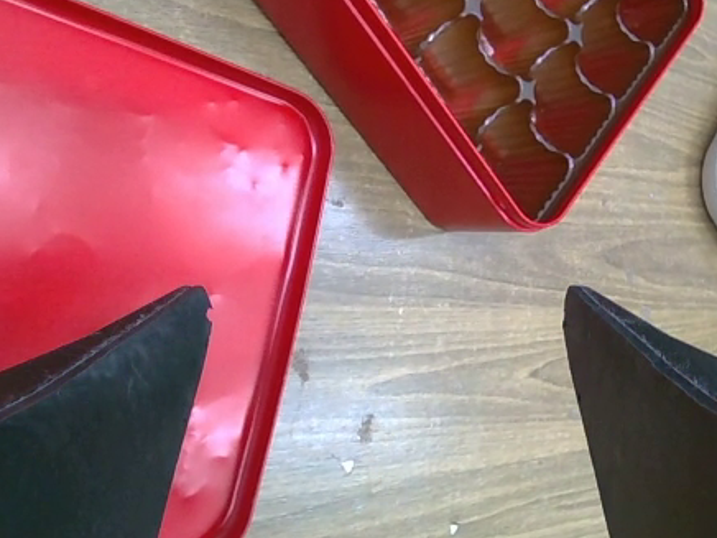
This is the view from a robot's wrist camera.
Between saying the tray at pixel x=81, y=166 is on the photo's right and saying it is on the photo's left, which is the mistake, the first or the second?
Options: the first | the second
the first

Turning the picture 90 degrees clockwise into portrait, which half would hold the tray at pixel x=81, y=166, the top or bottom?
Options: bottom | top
top

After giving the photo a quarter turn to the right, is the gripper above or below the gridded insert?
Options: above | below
above

